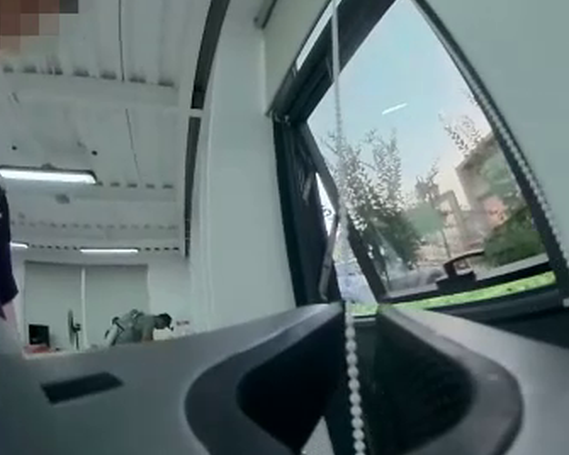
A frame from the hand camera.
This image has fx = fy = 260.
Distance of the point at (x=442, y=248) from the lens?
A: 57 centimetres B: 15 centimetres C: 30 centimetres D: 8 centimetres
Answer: A
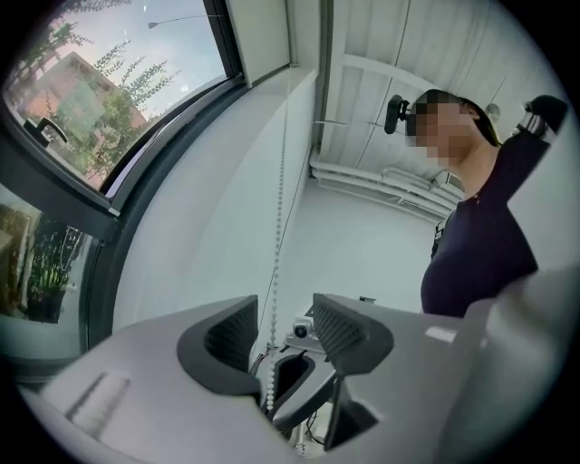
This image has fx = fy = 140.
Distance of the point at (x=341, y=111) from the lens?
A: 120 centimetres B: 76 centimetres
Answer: A
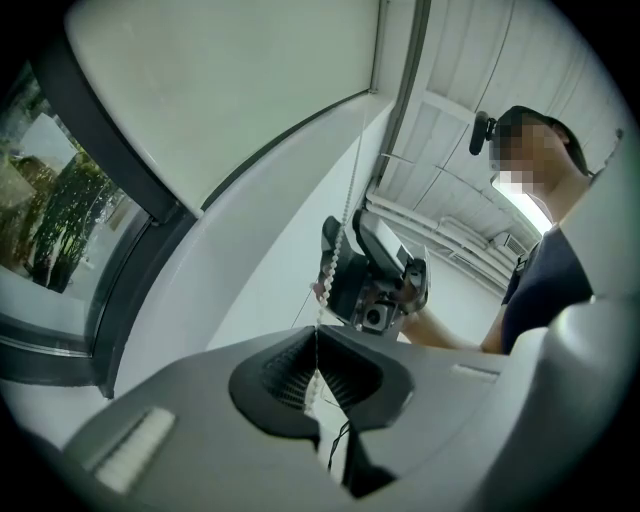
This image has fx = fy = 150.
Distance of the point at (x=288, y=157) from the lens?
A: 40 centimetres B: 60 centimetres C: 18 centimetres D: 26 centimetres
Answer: A
